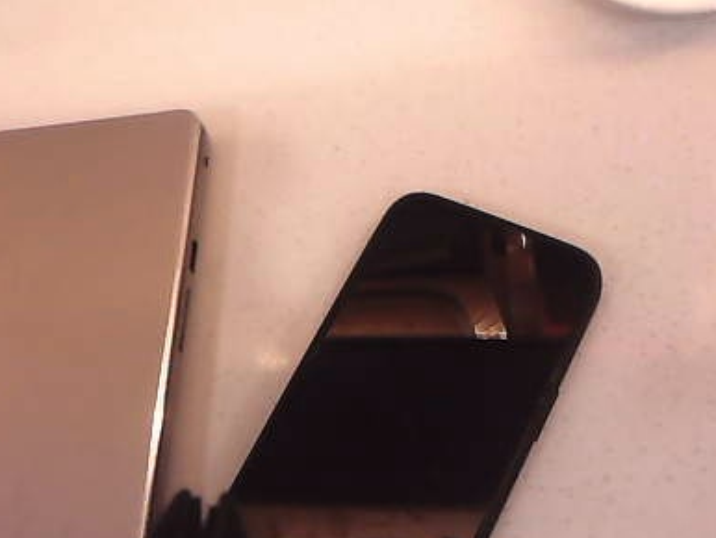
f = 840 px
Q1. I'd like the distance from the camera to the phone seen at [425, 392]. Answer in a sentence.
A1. The estimated depth of the phone seen at [425, 392] from the camera is 28.9 centimetres.

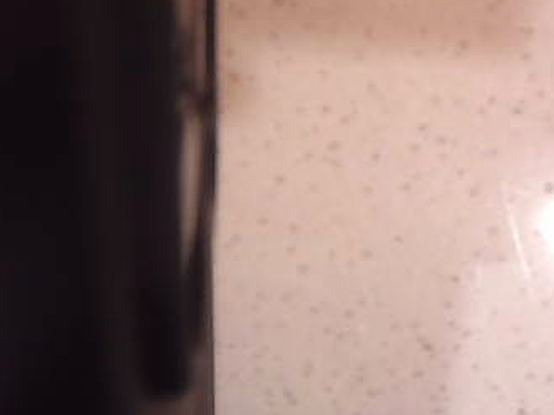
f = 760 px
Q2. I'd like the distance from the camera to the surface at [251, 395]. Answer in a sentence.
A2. The estimated depth of the surface at [251, 395] from the camera is 13.7 centimetres.

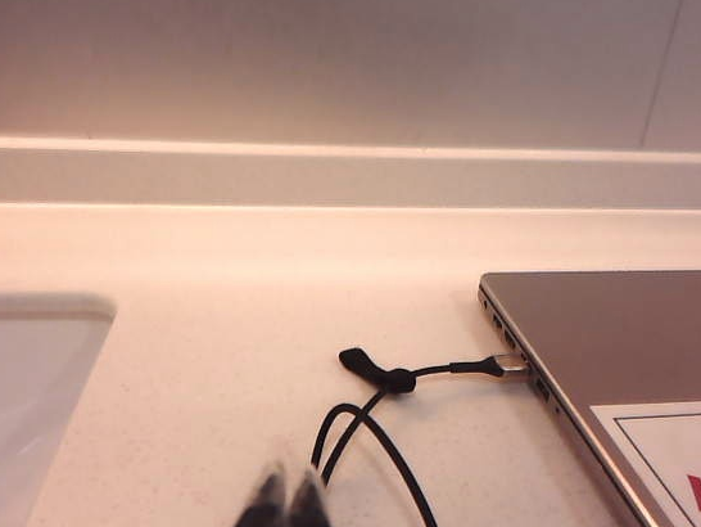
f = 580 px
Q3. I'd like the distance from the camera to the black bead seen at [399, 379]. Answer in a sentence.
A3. The estimated depth of the black bead seen at [399, 379] from the camera is 29.8 centimetres.

